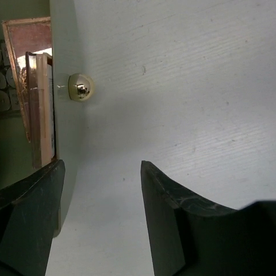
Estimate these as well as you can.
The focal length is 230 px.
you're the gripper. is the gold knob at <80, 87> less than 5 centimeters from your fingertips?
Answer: no
